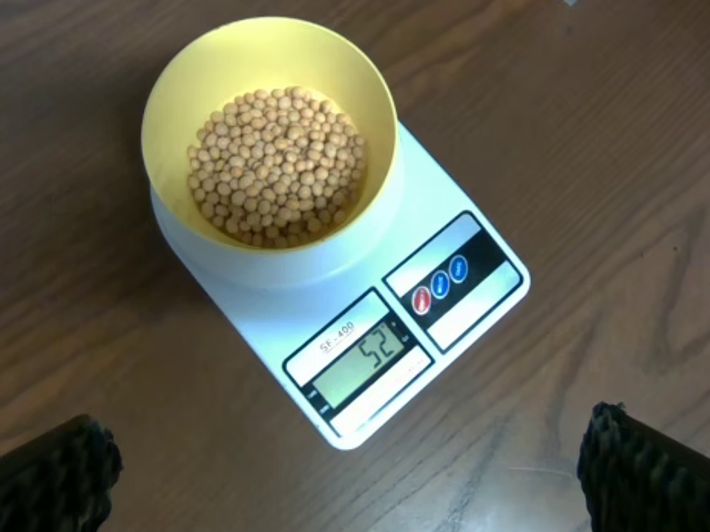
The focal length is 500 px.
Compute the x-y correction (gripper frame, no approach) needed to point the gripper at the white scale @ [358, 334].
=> 0.5 cm to the right, 8.4 cm down
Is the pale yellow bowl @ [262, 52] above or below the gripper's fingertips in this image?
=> above
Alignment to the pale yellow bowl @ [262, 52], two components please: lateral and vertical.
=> 4.5 cm to the left, 5.9 cm up
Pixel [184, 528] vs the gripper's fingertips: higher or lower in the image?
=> lower
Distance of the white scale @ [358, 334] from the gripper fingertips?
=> approximately 18.3 cm
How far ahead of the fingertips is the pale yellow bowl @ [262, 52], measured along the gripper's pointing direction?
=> approximately 21.1 cm
